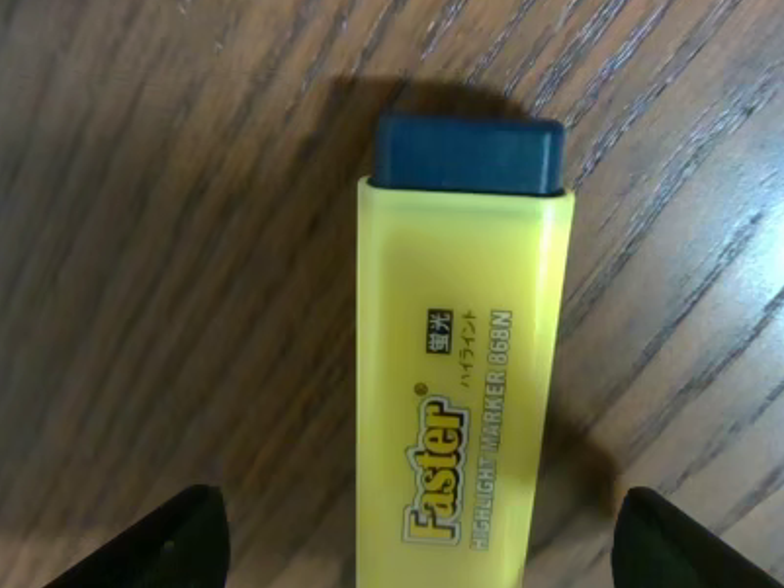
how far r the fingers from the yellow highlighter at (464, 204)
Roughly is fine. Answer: 0.05 m.
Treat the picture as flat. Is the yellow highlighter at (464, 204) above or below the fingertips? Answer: Above.
